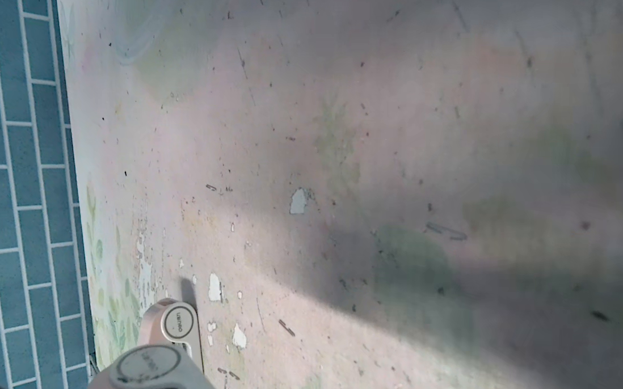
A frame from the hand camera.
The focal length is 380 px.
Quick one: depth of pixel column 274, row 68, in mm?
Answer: 176mm or so.
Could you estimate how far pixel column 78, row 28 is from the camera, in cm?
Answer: Its depth is about 47.7cm.
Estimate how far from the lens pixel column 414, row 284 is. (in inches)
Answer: Maybe 4.9in.
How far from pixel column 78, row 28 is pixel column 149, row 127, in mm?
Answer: Somewhere around 275mm.
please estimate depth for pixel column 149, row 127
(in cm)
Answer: Estimated at 30.6cm.
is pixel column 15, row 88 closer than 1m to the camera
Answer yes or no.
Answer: Yes
